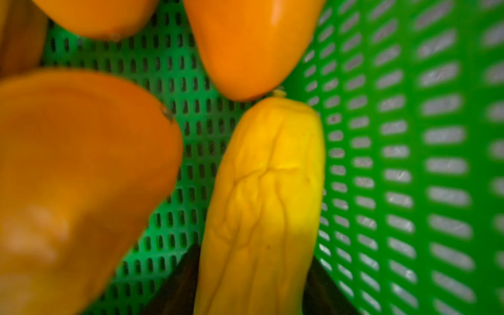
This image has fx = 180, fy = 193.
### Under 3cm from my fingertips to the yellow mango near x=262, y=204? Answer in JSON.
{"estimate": false}

